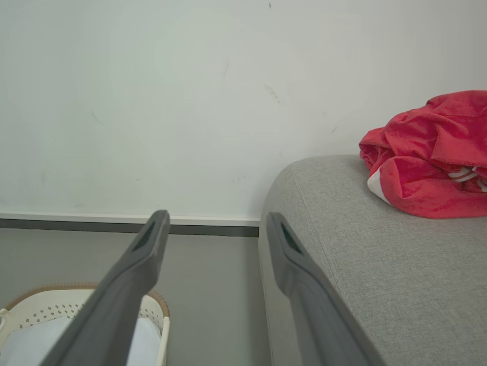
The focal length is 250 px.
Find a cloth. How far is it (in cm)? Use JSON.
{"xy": [455, 156], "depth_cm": 26.6}
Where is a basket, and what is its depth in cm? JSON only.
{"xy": [53, 301], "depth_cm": 46.5}
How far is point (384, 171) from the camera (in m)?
0.31
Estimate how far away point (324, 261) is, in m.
0.28
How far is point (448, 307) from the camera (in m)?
0.20
